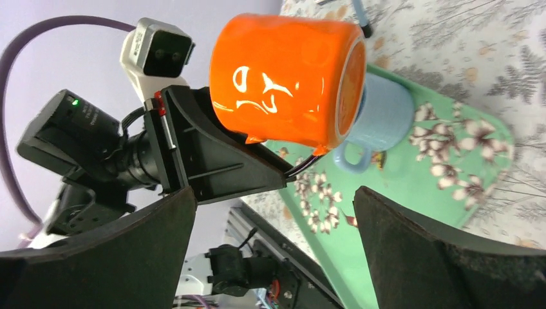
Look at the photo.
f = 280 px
[request] Answer with one object name: which is closer to the gripper's fingertips, the orange mug @ (287, 73) or the handle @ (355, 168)?
[reply] the orange mug
[request] For the mint-green flowered tray @ (444, 167) to reach the pale blue mug @ (385, 112), which vertical direction in the image does it need to move?
[reply] up
[request] Which way must the handle move to reach the mint-green flowered tray @ (444, 167), left or right?
[reply] right
[request] In image coordinates, is the pale blue mug @ (385, 112) located right or left of the orange mug @ (287, 73)?
[reply] right
[request] The orange mug @ (287, 73) stays put; to reach it, must the mint-green flowered tray @ (444, 167) move farther from the camera or closer to it?
[reply] closer
[request] If we drive the gripper forward 10 inches, do the fingertips go past the point where they'd be even with the pale blue mug @ (385, 112)? Yes or no?
[reply] yes
